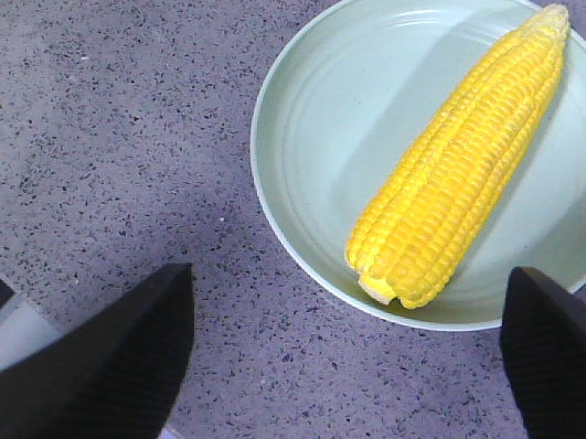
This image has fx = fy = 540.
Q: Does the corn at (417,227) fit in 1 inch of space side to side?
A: no
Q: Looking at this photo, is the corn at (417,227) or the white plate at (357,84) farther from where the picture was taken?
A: white plate
